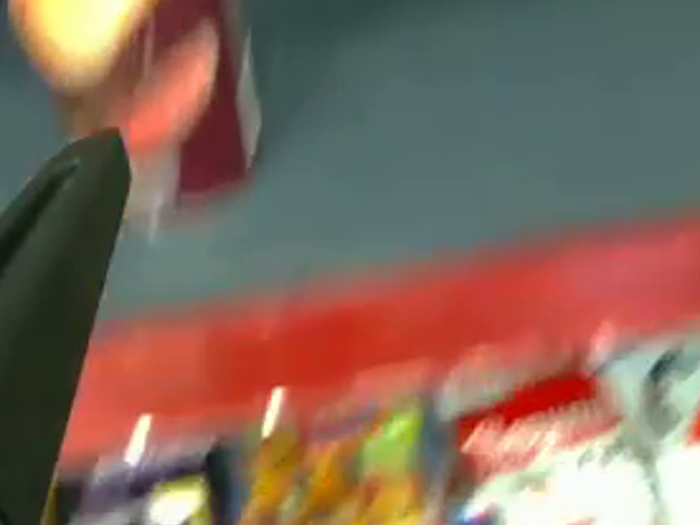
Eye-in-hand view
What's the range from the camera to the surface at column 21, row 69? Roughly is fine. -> 0.35m
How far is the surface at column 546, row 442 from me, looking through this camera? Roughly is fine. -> 0.62m
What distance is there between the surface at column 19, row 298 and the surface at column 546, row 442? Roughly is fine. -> 0.57m
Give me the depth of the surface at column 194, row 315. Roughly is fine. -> 0.26m
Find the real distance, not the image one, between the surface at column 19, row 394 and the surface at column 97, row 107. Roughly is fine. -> 0.17m
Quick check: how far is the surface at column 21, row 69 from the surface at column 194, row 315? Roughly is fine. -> 0.16m
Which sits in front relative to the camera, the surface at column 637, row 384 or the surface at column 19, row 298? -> the surface at column 19, row 298
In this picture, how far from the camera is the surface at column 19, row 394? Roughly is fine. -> 0.09m
